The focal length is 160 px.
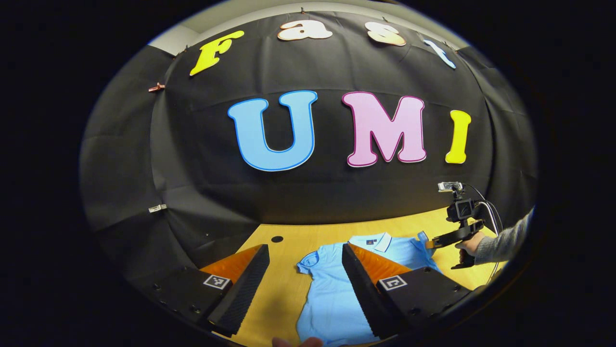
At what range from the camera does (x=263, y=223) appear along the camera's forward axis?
0.735 m

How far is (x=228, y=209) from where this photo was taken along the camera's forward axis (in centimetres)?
66.9

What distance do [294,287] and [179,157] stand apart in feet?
2.483

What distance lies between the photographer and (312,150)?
53.6 cm

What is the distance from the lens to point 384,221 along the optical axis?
642 mm

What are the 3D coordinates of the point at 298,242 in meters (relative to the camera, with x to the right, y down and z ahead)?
(-0.034, 0.313, 0.583)

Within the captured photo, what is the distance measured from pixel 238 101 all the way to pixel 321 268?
2.407 ft

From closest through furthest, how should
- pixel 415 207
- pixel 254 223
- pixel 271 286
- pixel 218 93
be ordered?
pixel 271 286
pixel 218 93
pixel 415 207
pixel 254 223

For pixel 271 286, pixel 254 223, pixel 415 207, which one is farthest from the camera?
pixel 254 223

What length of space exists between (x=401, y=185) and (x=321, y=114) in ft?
1.503

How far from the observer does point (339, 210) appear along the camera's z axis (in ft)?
2.119

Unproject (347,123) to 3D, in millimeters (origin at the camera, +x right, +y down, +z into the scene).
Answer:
(144, -209, 500)

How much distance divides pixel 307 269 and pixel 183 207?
0.618 metres

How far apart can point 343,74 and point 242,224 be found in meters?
0.898

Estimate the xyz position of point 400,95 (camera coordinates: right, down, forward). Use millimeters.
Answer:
(374, -365, 450)

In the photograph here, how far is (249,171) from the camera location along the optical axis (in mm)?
582

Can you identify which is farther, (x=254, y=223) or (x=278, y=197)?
(x=254, y=223)

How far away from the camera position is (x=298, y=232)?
664mm

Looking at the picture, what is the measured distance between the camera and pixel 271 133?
0.520 metres

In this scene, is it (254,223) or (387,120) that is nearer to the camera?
(387,120)

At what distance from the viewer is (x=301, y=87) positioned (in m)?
0.470

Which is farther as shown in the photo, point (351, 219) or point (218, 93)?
point (351, 219)

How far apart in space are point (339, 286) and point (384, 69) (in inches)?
35.17
